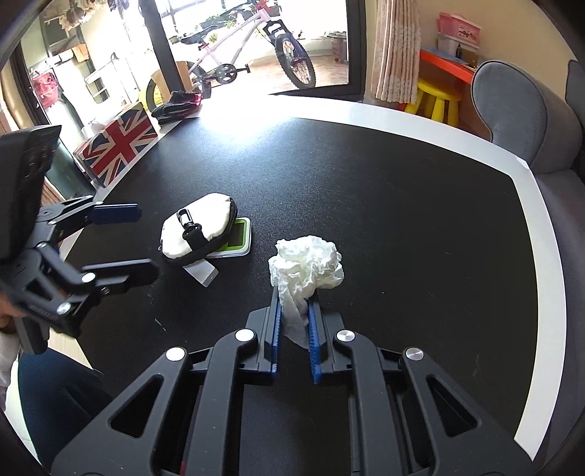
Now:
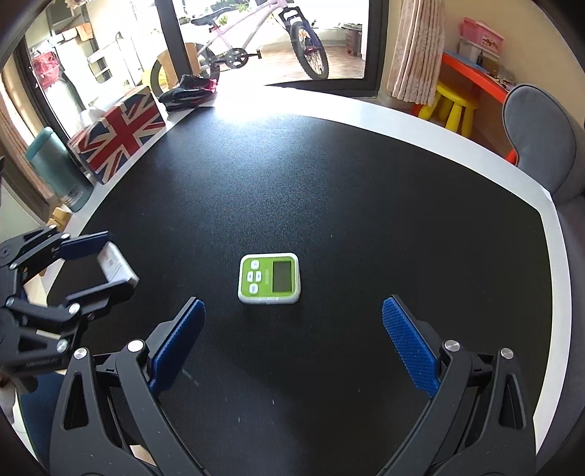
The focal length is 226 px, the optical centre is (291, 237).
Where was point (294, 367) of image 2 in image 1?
[243, 310]
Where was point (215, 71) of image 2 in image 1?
[206, 87]
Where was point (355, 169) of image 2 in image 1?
[308, 152]
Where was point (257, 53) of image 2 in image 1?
[245, 68]
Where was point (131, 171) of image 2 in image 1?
[128, 174]
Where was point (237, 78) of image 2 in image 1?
[229, 92]
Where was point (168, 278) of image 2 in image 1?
[152, 248]
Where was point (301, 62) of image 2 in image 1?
[287, 73]
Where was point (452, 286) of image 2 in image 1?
[400, 238]
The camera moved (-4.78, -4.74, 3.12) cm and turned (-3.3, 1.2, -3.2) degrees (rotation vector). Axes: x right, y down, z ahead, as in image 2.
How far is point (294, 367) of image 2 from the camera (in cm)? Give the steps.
Match in image 1: (243, 310)
Lens distortion: too large to triangulate
Estimated depth ≈ 14.2 cm
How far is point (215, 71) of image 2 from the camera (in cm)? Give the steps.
Match in image 1: (206, 87)
Lens distortion: too large to triangulate
Estimated depth ≈ 109.8 cm
